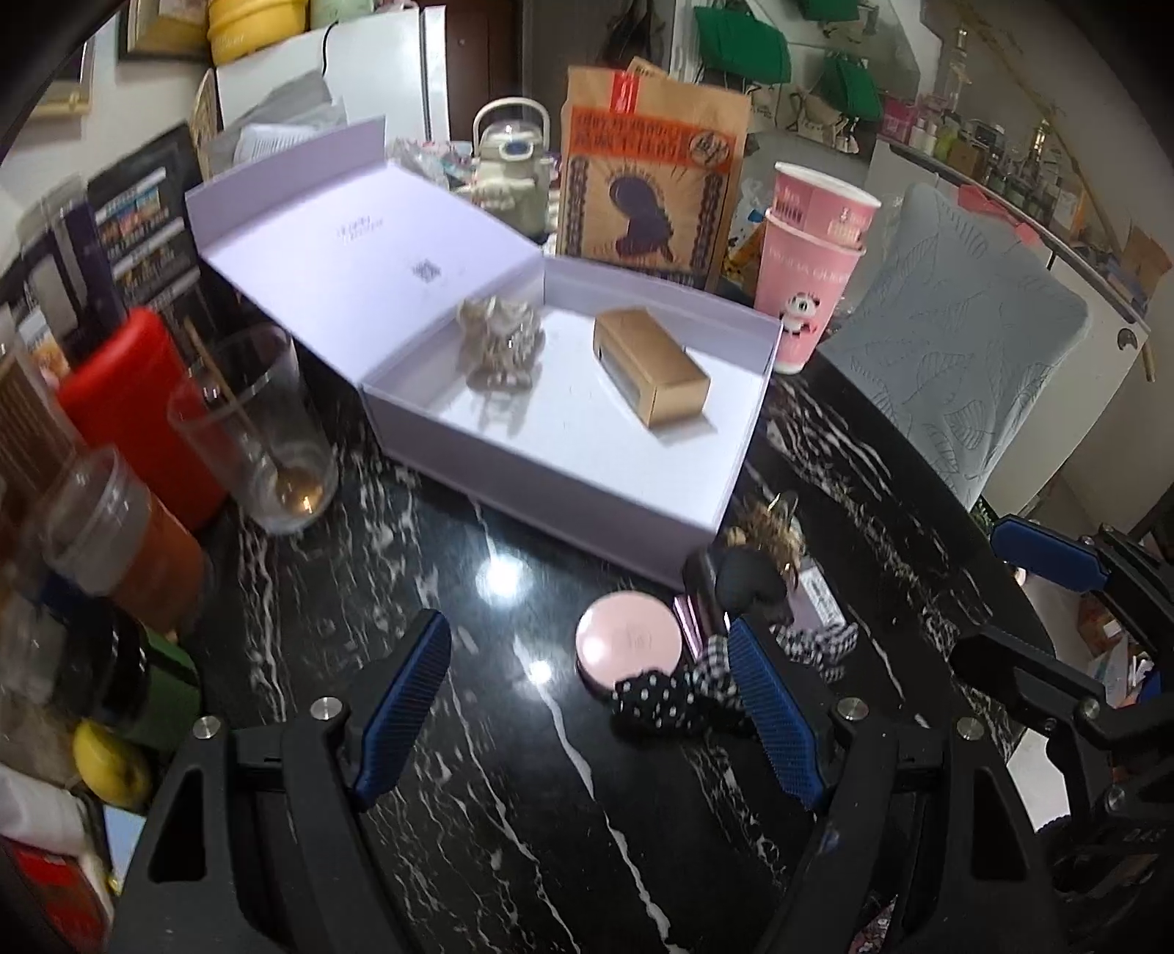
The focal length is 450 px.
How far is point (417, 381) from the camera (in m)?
0.290
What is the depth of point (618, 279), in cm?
35.5
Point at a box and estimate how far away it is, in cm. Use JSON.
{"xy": [360, 256], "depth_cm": 28.0}
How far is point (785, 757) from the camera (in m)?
0.072
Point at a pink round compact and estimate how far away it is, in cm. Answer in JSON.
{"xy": [625, 634], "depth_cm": 20.1}
